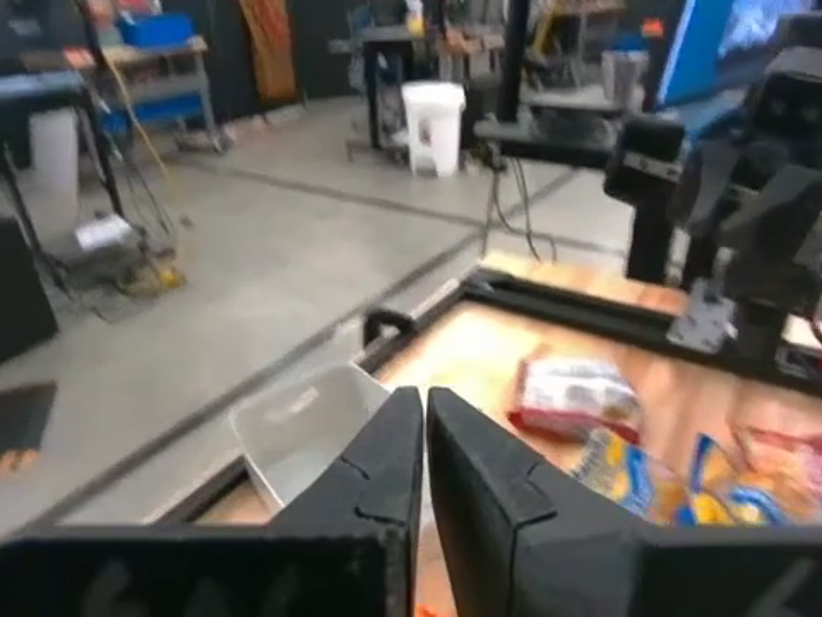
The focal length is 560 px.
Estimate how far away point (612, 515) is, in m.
0.060
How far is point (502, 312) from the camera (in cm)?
79.8
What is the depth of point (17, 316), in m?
2.422
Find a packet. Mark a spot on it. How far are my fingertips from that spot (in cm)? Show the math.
Where the fingertips would meet: pixel (424, 411), depth: about 11.0 cm
Packet: pixel (576, 395), depth: about 57.0 cm
Forward = object depth - fingertip depth = 57.0 - 11.0 = 46.0 cm
Right of the fingertips: about 19.9 cm
Down from the fingertips: about 6.4 cm
Distance = sqrt(forward^2 + right^2 + down^2) = sqrt(46.0^2 + 19.9^2 + 6.4^2) = 50.5 cm
